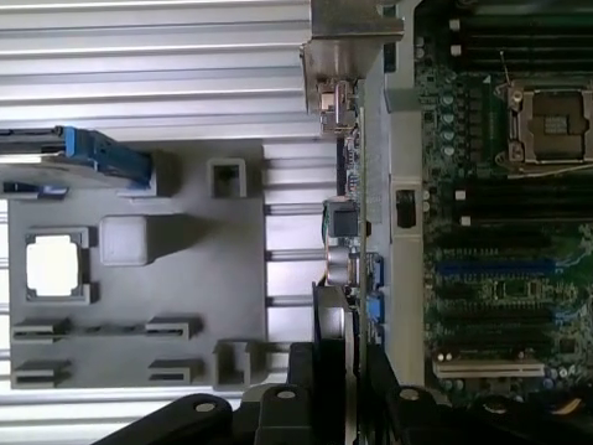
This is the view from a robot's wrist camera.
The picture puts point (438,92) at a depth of 0.394 m.
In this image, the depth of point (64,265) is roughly 0.402 m.
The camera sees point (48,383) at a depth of 0.396 m.
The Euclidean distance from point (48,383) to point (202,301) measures 0.136 m.
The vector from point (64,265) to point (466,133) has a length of 0.345 m.
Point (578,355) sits 0.400 m from the camera.
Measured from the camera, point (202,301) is 0.417 m away.
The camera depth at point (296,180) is 0.419 m.
